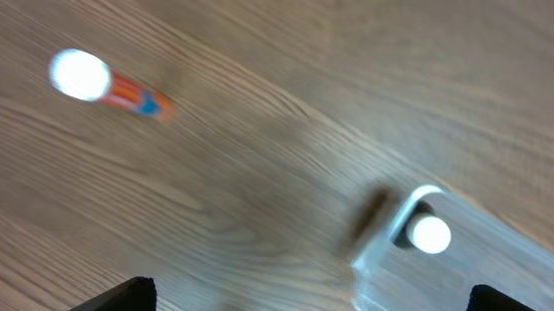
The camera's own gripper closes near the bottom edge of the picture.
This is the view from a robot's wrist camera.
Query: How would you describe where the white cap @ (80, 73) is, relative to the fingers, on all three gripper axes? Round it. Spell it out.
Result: left: six inches, up: two inches and forward: seven inches
